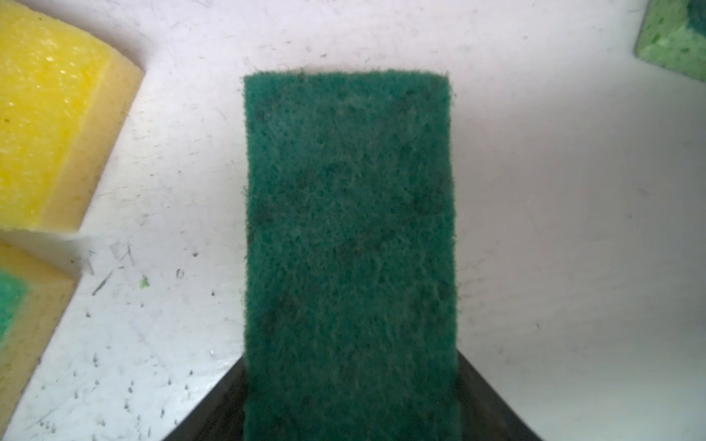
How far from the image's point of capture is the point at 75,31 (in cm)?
8.4

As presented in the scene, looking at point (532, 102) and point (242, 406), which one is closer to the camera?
point (242, 406)

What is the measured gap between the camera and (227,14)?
0.104 m

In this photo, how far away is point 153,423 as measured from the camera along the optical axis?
0.097 m

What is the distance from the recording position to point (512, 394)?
9.6 cm

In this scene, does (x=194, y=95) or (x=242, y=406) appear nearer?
(x=242, y=406)

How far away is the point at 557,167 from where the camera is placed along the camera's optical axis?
101 mm

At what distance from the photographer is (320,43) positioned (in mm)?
103

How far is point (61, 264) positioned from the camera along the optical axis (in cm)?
9.9

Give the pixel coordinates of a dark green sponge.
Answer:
[350,210]

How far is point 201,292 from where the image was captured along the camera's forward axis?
0.099m

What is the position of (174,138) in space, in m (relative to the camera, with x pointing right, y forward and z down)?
(-0.073, 0.101, -0.030)

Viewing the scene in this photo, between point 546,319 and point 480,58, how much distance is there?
0.103 m

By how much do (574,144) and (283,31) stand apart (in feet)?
0.420

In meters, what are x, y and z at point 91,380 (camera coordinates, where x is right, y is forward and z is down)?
(-0.103, 0.097, 0.060)

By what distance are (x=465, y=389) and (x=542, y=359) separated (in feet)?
0.169

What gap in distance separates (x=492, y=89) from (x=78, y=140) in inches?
6.22
